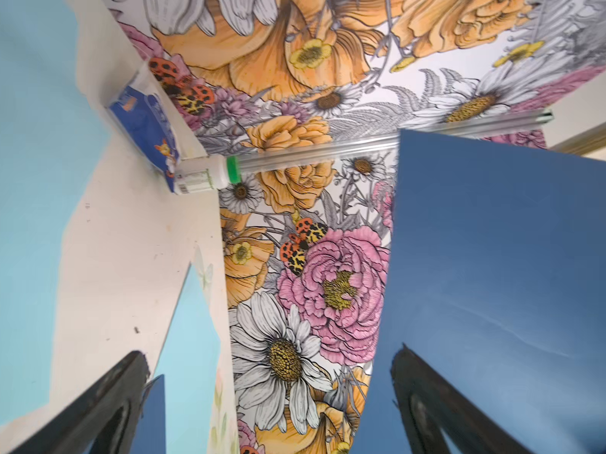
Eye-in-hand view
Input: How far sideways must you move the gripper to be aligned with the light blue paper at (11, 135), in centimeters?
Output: It's 16.7 cm left.
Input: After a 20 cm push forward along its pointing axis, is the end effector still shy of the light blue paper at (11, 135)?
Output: no
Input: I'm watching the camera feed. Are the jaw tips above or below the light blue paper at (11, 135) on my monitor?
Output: The jaw tips appear below the light blue paper at (11, 135) in the image.
